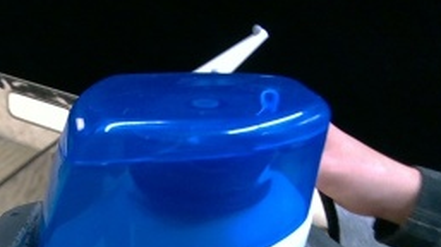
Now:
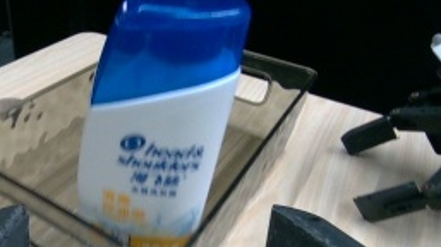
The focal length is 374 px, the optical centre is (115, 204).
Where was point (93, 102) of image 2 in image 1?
moved
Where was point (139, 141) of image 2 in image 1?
moved
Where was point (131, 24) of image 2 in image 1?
moved
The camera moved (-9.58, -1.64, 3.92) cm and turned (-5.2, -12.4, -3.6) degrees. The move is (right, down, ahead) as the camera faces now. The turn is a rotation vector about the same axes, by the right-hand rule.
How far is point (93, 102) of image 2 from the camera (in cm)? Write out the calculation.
Same point in image 1: it moved, so can't triangulate
Depth: about 14.3 cm
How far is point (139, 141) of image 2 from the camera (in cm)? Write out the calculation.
Same point in image 1: it moved, so can't triangulate
Depth: about 14.3 cm
